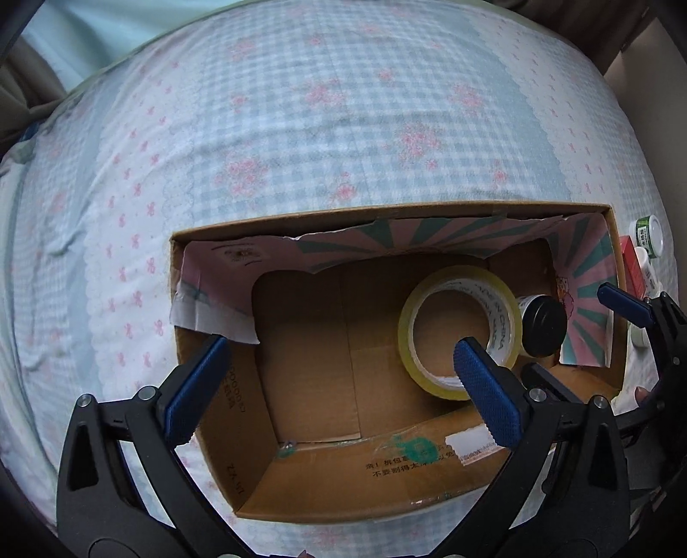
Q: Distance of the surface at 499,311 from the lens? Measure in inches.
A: Roughly 7.4 in.
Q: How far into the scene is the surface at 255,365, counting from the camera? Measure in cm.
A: Roughly 18.4 cm.
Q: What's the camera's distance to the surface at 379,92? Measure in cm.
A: Roughly 23.8 cm.
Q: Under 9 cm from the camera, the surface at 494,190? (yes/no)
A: No.
